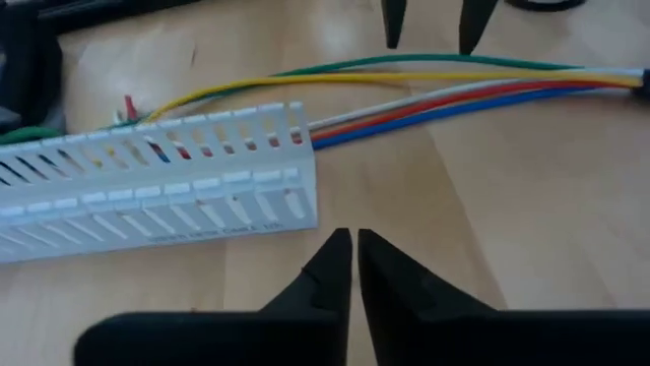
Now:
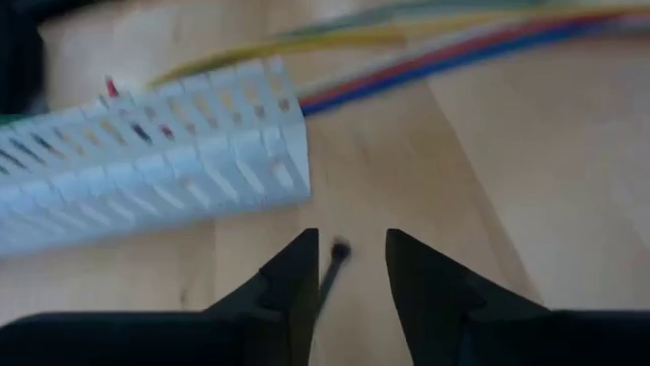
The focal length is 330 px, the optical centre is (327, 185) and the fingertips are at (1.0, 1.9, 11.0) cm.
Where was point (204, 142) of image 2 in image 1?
[220, 166]
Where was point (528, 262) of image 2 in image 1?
[506, 292]
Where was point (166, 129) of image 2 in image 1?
[183, 151]
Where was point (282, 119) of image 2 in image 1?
[294, 151]
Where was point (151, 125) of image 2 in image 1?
[170, 147]
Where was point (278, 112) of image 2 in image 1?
[291, 145]
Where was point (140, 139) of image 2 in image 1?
[159, 159]
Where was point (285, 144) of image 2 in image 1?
[300, 180]
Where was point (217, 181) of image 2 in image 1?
[232, 206]
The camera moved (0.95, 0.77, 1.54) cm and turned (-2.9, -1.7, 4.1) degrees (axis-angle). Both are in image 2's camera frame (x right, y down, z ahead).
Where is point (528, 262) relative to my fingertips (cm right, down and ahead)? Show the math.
In image 1: (506, 292)
Lens distortion: small
Without the rotation = (506, 292) rotated by (2.9, 1.7, -4.1) degrees = (523, 262)
Parallax in x = 523 - 528 = -5 px, too small to triangulate
Estimated depth: about 12.5 cm
Right of the camera = (x - centre x) * depth / focal length = (528 - 327) * 12.5 / 330 = 7.6 cm
Down from the camera = (y - centre y) * depth / focal length = (262 - 185) * 12.5 / 330 = 2.9 cm
Offset = (right, down, depth) - fingertips = (7.6, 2.9, 12.5) - (1.0, 1.9, 11.0) = (6.6, 1.0, 1.5) cm
Would closing now pinch that exact spot? no
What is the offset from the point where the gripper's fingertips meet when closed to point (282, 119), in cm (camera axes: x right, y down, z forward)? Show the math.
In image 1: (294, 151)
Lens distortion: small
Without the rotation = (294, 151) rotated by (2.9, 1.7, -4.1) degrees = (301, 136)
Parallax in x = 301 - 282 = 19 px
Pixels from centre = 301 - 327 = -26 px
Depth = (focal length * move right - pixels from centre * move ahead) / parallax = (330 * 0.95 - (-26) * 1.54) / 19 = (313.5 - (-40.04)) / 19 = 353.54 / 19 = 18.6 cm
Right of the camera = (x - centre x) * depth / focal length = (282 - 327) * 18.6 / 330 = -2.5 cm
Down from the camera = (y - centre y) * depth / focal length = (119 - 185) * 18.6 / 330 = -3.7 cm
Offset = (right, down, depth) - fingertips = (-2.5, -3.7, 18.6) - (1.0, 1.9, 11.0) = (-3.5, -5.6, 7.6) cm
Would closing now pinch that exact spot? no
